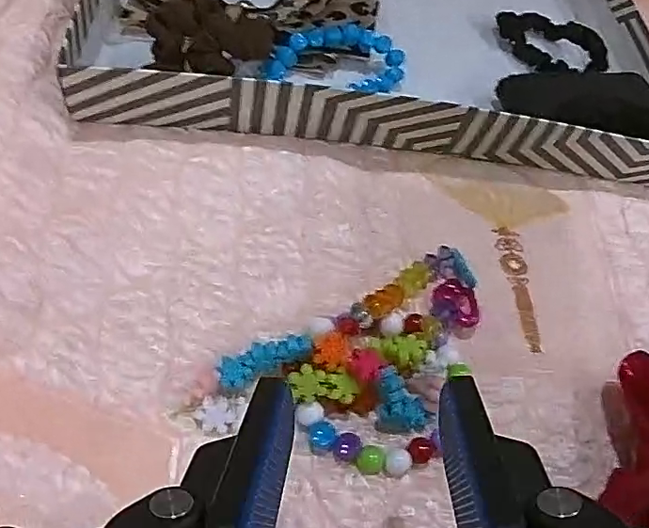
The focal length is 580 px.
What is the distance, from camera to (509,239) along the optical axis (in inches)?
9.84

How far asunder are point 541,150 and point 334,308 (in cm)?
12.9

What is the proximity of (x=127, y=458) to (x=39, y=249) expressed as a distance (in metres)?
0.086

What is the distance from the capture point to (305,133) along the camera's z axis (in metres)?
0.252

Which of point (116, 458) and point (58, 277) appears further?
point (58, 277)

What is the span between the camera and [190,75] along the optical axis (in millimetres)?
219

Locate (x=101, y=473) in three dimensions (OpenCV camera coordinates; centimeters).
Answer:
(-7.5, 6.9, 17.2)

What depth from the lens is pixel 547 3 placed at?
0.353 m

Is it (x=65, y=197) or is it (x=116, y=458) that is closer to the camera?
(x=116, y=458)

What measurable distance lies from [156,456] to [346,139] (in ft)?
0.514

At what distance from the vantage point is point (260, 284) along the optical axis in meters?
0.219

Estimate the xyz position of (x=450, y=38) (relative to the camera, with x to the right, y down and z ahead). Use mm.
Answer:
(72, -131, 313)

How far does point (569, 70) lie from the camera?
29.5 centimetres

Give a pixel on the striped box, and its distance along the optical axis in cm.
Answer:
[369, 118], 24.3 cm

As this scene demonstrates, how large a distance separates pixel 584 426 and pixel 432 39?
0.224 meters

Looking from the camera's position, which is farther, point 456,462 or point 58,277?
point 58,277

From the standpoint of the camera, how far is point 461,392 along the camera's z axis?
0.112 meters

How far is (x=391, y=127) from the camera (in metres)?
0.247
